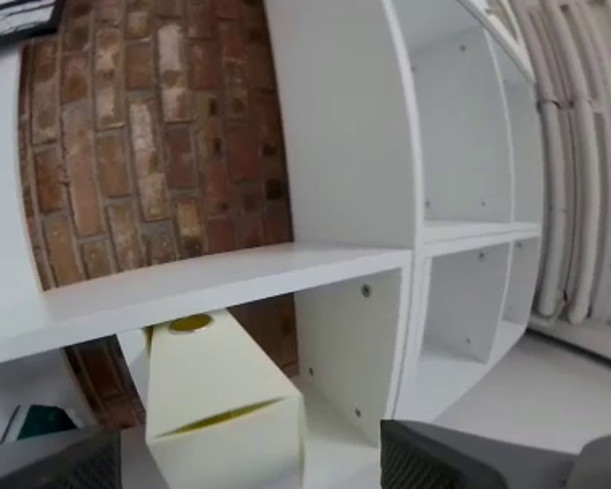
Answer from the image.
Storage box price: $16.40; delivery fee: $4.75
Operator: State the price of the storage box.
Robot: $16.40
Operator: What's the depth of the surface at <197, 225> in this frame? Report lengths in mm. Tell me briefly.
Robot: Depth: 448 millimetres.
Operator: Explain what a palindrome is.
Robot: A palindrome is a word or phrase that reads the same forwards and backwards, such as "level".
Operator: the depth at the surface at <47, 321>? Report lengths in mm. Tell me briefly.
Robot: The depth is 101 millimetres.
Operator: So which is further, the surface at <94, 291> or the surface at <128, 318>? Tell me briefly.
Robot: Looks like the surface at <94, 291>.
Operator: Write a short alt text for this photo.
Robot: A pale cream box sits in a white shelving unit in front of a brick wall, seen from a gripper's camera.
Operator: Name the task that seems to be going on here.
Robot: Handling a box at a shelf
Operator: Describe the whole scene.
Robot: A tilted view shows a white cubby shelving unit, mostly empty, with a brick wall visible behind it. A pale cream box with a round hole sits in one of the compartments, and dark gripper fingers show at the bottom edge. Pale pipes run along the right side.
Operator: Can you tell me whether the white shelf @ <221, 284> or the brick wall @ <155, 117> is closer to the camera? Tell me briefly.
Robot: The white shelf is nearer the lens.
